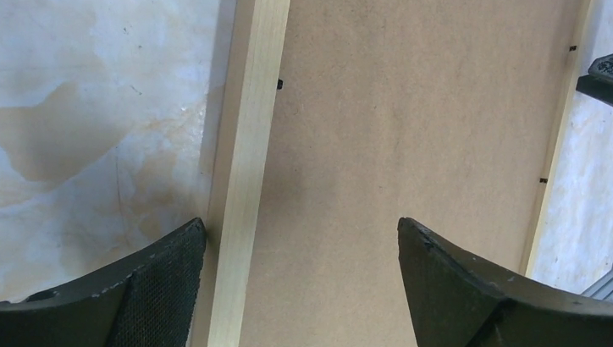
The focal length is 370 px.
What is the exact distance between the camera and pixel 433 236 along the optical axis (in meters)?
0.120

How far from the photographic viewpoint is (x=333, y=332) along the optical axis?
20.8 cm

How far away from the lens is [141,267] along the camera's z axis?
9.1 cm

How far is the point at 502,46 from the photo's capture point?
26.6cm

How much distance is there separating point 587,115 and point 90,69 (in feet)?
1.621

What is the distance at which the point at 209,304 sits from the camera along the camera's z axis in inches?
5.97

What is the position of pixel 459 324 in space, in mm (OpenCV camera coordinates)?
(38, 37, 90)

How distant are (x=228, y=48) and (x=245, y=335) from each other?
128 millimetres

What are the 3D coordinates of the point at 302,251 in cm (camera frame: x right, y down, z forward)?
(-0.2, 3.9, 18.4)

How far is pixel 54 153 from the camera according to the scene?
11.6 centimetres

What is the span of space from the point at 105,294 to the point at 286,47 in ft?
0.393

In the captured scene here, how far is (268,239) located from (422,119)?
0.122 metres

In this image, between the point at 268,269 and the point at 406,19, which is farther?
the point at 406,19

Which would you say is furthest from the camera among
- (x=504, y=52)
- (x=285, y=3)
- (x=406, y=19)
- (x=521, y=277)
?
(x=504, y=52)

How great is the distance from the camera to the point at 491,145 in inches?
11.12

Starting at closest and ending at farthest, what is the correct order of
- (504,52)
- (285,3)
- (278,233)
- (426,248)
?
(426,248)
(285,3)
(278,233)
(504,52)

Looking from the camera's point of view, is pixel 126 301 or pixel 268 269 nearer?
pixel 126 301

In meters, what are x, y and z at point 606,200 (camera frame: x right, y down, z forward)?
(0.436, 0.039, 0.531)

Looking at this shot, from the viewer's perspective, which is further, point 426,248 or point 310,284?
point 310,284

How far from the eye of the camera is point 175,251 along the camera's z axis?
0.112 meters

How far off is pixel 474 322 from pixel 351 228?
4.77 inches

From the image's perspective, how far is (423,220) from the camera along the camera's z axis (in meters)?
0.244

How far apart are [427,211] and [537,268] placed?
0.813ft
